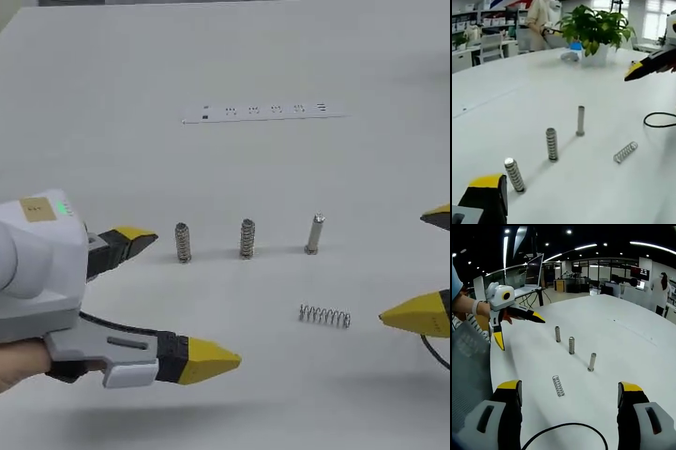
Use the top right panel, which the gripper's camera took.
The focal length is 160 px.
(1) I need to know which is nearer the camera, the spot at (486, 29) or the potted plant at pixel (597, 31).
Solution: potted plant at pixel (597, 31)
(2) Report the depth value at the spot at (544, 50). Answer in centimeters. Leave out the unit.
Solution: 134.0
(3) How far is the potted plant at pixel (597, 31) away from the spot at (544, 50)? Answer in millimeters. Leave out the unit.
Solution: 774
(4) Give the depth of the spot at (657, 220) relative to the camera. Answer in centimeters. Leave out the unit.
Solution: 13.2
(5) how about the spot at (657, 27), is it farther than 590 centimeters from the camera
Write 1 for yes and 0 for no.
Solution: 0
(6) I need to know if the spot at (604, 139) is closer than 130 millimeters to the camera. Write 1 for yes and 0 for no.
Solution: 0
